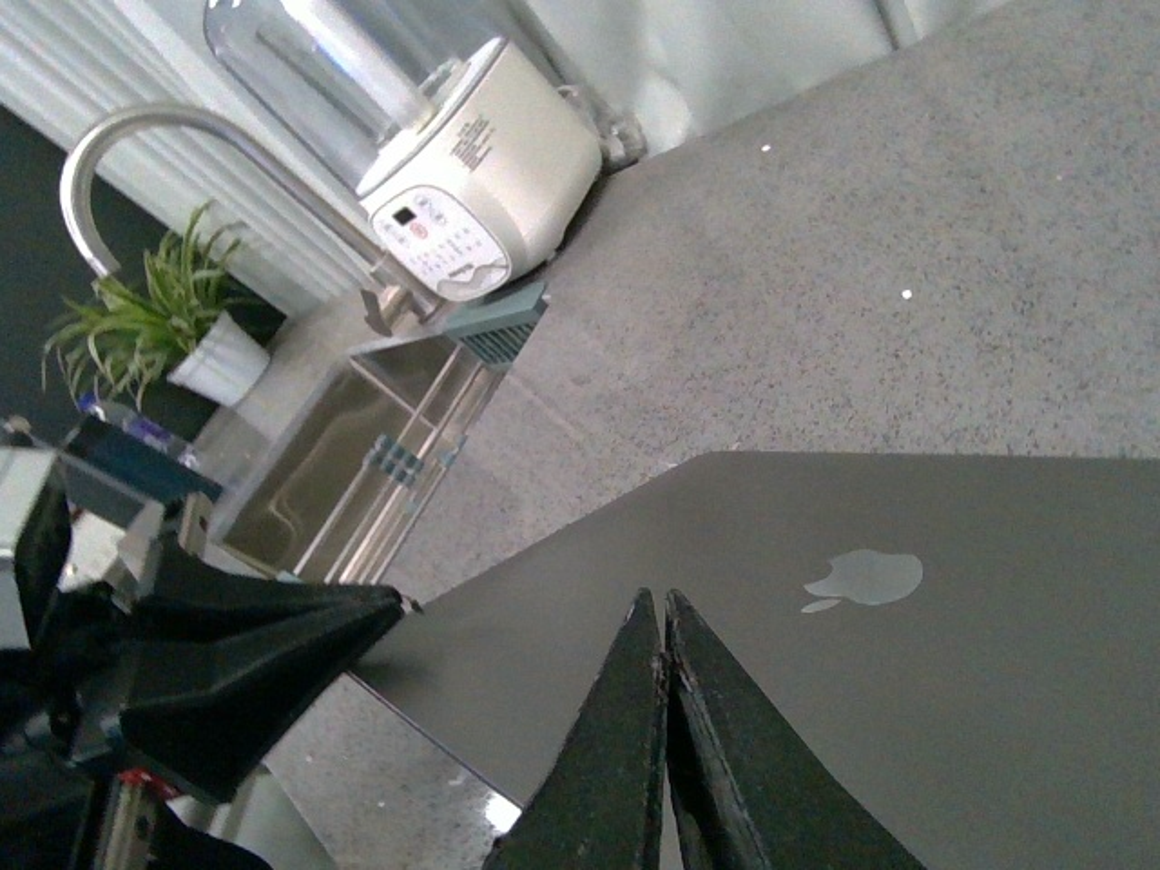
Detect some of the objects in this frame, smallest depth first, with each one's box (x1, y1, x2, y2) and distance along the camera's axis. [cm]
1. white kitchen appliance: [205, 0, 602, 301]; 65.6 cm
2. metal faucet: [60, 103, 442, 332]; 89.0 cm
3. green potted plant: [44, 203, 268, 408]; 143.1 cm

